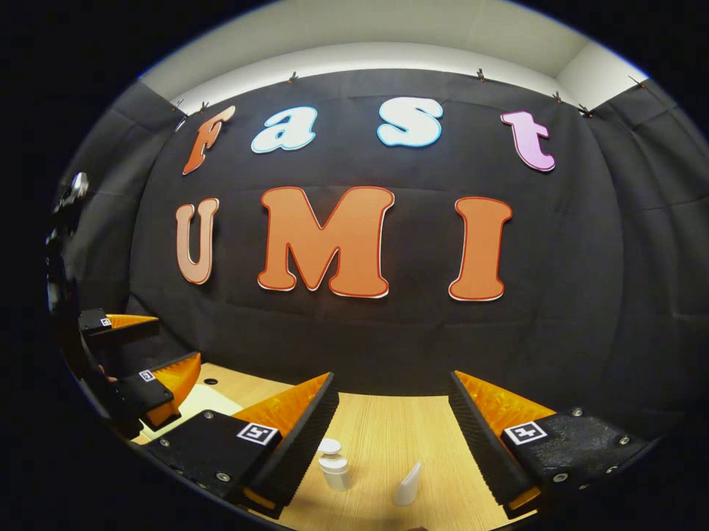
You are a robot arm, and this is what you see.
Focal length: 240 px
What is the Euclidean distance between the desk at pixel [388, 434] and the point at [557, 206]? 33.3 in
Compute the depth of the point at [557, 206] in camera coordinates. 19.1 in
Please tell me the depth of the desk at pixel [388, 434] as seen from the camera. 16.7 in
